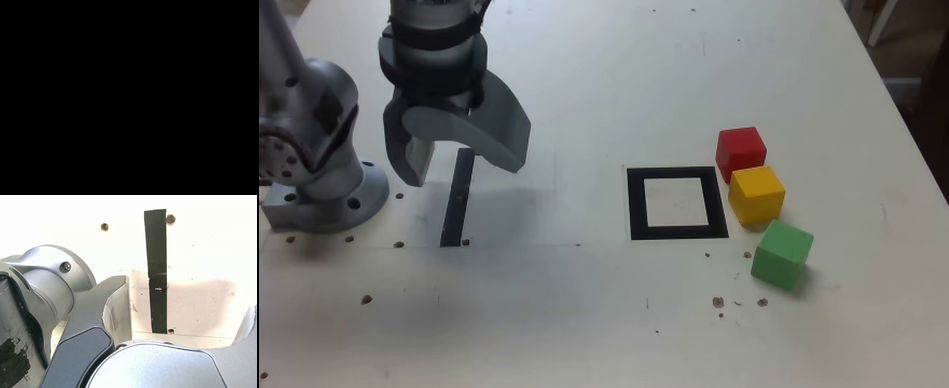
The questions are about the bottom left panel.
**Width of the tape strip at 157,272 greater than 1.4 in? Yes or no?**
no

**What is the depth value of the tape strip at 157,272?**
6.7 in

